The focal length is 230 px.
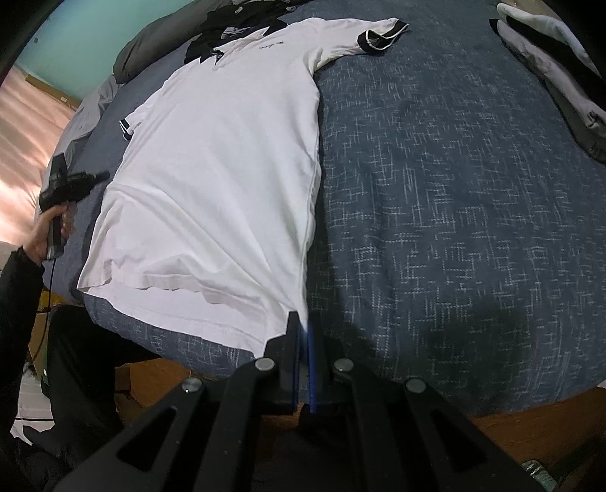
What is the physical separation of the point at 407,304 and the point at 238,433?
121 mm

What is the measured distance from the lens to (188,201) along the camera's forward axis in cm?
23.8

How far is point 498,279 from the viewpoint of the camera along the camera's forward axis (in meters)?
0.111

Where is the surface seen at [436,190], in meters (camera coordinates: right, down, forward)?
(0.103, -0.050, 0.149)

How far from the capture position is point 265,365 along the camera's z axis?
79 millimetres

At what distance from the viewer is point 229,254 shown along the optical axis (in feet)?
0.624

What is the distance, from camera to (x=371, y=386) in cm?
6.6

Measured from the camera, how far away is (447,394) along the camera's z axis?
102 mm

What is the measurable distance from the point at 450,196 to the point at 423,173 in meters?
0.030

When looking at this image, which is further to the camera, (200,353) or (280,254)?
(200,353)

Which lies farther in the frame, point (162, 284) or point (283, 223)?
point (162, 284)

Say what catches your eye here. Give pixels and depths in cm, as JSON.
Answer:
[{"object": "white shirt", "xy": [212, 170], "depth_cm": 23.9}, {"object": "blue bedspread", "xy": [454, 189], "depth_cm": 14.4}]

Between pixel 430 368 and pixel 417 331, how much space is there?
1.03 inches

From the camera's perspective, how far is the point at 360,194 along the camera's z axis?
170mm

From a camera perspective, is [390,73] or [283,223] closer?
[283,223]

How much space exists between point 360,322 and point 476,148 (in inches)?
7.10

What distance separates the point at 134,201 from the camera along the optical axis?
293mm

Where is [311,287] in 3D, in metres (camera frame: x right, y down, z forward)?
(0.008, 0.022, 0.164)
